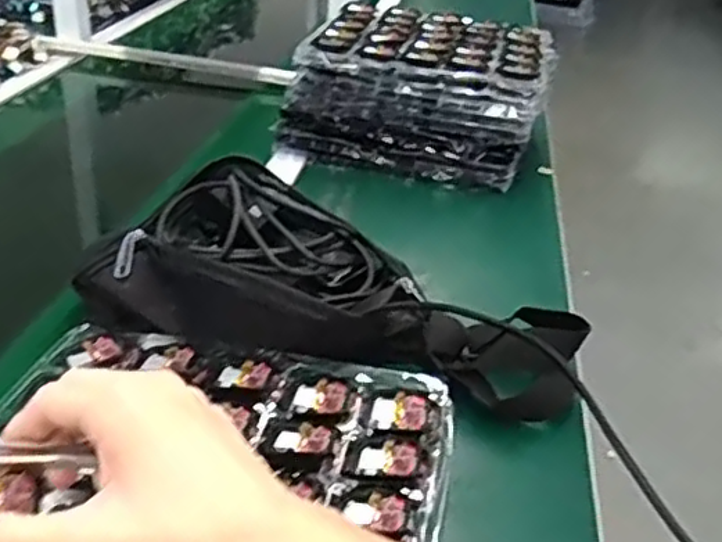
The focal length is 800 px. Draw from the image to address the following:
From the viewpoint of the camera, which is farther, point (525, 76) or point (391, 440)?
point (525, 76)

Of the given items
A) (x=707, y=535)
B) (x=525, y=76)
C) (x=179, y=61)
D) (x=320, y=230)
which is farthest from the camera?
(x=707, y=535)

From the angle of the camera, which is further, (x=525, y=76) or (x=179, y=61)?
(x=179, y=61)

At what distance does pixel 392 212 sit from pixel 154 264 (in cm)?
42.1

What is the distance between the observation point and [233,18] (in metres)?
2.111

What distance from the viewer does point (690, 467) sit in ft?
5.147

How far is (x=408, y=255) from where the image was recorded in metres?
1.010

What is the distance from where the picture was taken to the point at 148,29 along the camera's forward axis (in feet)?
5.487

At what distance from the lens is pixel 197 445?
0.344 meters

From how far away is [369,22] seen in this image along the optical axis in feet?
3.428

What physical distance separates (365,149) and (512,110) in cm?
17.1

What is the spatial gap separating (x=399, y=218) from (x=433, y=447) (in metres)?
0.499

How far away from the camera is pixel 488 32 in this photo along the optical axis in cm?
103.9

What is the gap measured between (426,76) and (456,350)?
1.301ft

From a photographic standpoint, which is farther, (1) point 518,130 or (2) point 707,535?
(2) point 707,535

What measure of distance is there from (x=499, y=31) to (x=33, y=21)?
0.911 metres

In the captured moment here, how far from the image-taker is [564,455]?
0.573 metres

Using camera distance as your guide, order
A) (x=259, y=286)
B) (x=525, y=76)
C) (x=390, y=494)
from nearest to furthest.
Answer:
(x=390, y=494) → (x=259, y=286) → (x=525, y=76)

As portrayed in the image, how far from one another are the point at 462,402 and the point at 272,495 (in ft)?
0.827

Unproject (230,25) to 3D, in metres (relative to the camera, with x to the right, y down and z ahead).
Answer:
(-0.344, -0.647, 2.107)

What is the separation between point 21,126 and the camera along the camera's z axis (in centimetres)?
161.8

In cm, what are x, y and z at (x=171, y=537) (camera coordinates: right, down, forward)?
(-7.6, 10.7, 32.3)

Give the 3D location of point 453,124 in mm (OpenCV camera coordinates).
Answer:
(104, -165, 906)
